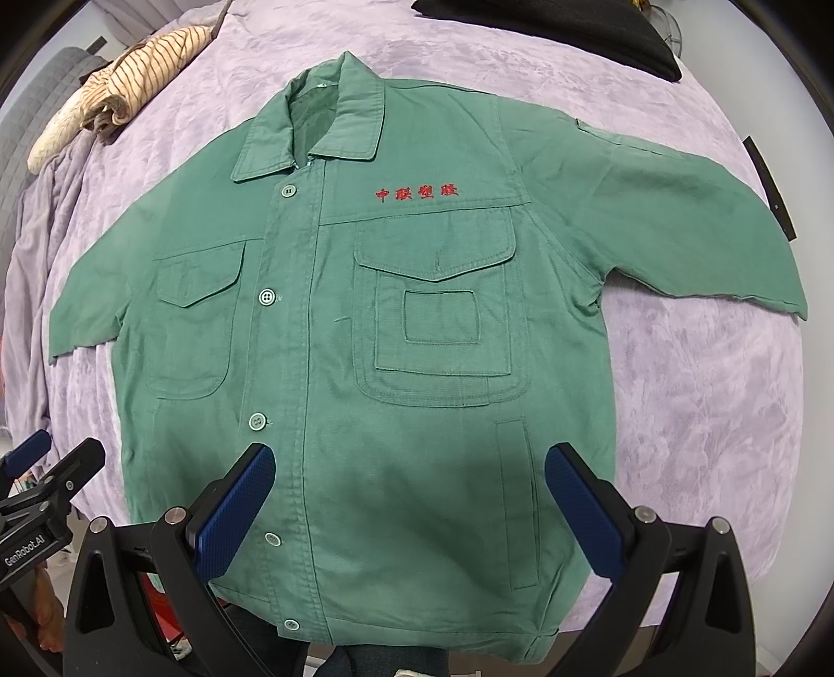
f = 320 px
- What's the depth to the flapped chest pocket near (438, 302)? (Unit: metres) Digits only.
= 0.245
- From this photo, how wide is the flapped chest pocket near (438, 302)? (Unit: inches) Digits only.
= 5.3
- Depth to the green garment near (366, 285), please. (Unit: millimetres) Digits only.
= 254
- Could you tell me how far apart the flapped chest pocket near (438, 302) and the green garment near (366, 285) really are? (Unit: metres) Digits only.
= 0.060
